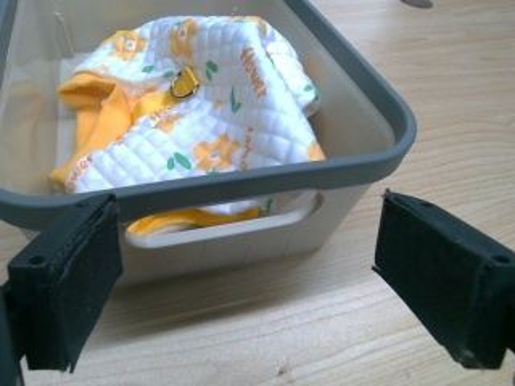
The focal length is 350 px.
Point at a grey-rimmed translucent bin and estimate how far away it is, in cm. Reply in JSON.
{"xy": [47, 32], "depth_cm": 28.6}
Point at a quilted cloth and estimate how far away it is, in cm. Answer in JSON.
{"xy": [234, 129], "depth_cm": 19.7}
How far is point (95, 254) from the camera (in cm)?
8.1
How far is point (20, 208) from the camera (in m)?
0.115
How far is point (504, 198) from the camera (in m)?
0.259
